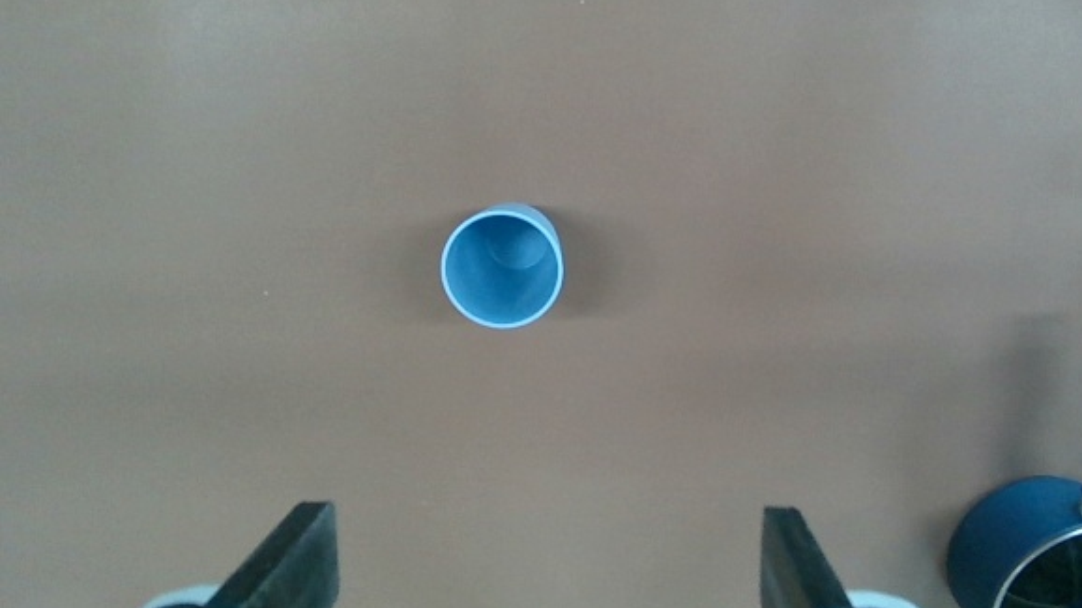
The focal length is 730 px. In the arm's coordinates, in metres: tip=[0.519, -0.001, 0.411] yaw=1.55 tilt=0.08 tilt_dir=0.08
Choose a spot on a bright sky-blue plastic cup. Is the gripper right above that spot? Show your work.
Bright sky-blue plastic cup: pixel (500, 259)
Where the gripper would land: (580, 237)
Error right in the picture ~ -0.063 m
Error up in the picture ~ -0.016 m
Picture right, in the arm's axes = (cos(yaw), sin(yaw)) = (cos(1.55), sin(1.55)) = (0.021, 1.000)
Picture up, in the arm's axes = (-sin(yaw), cos(yaw)) = (-1.000, 0.021)
Move = error right * picture right + error up * picture up = -0.063 * (0.021, 1.000) + (-0.016) * (-1.000, 0.021) = (0.015, -0.063) m
New position = tip + move = (0.519, -0.001) + (0.015, -0.063) = (0.534, -0.064) m
Length of the move = sqrt(0.015**2 + (-0.063)**2) = 0.065 m
Lined up (within 0.02 m)? 0.065 >= 0.02, so no
